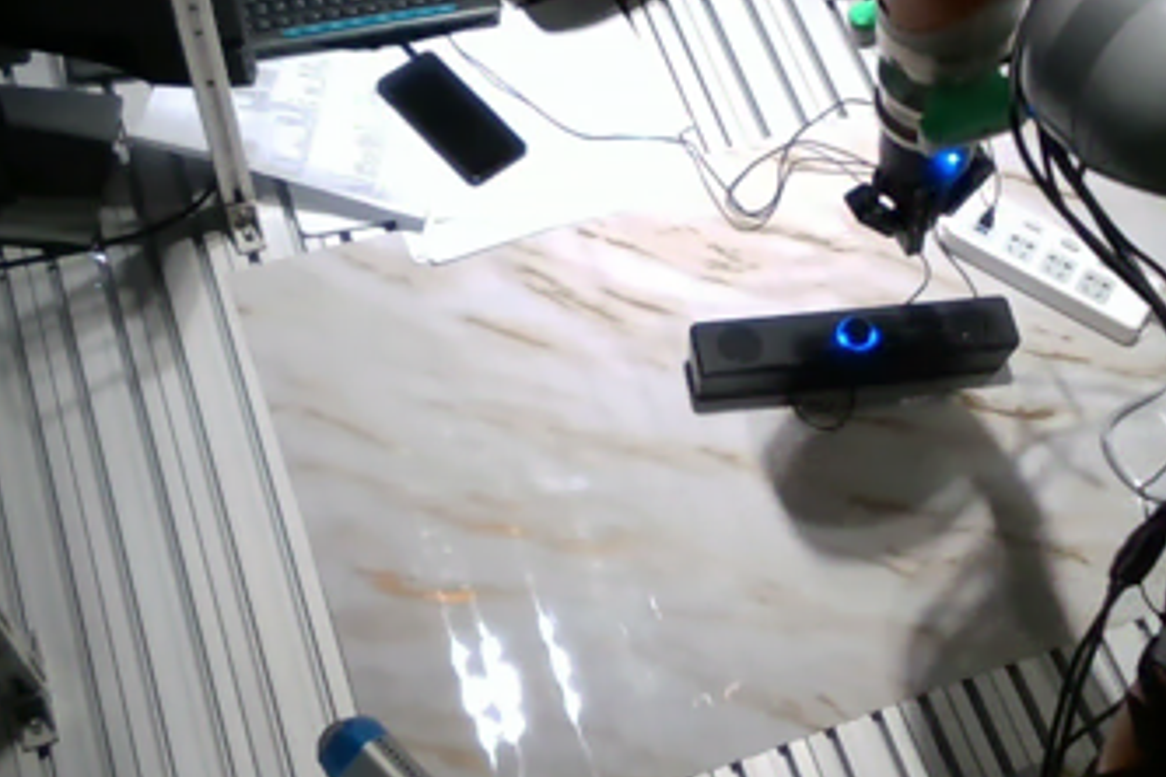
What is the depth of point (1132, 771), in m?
0.966
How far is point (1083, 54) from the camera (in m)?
0.873
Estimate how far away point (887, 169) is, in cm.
123.8
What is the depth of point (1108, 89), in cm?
86.4
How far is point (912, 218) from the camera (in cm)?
129.4
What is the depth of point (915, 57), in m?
1.099
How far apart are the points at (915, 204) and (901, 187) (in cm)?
2.4
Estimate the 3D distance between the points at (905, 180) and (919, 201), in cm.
2.8
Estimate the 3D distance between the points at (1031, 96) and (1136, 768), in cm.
40.8
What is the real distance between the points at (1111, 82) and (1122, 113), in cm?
1.8
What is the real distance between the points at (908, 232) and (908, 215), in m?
0.027
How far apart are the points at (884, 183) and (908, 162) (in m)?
0.040
